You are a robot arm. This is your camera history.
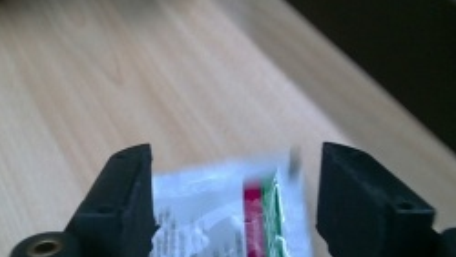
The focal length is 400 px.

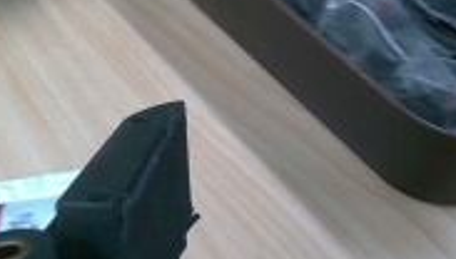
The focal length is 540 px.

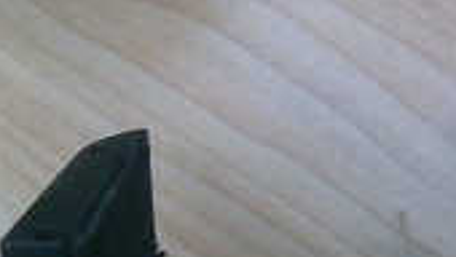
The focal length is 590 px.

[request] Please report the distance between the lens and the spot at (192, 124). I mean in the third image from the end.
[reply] roughly 7.6 inches
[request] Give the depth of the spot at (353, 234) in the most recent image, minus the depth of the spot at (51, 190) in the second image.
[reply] -4.7 inches
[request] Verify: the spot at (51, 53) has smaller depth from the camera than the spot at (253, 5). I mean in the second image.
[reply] no
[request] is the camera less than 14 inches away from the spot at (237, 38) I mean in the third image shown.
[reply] yes
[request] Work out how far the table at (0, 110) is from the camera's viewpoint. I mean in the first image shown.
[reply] roughly 7.7 inches
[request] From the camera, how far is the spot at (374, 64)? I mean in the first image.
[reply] roughly 7.7 inches
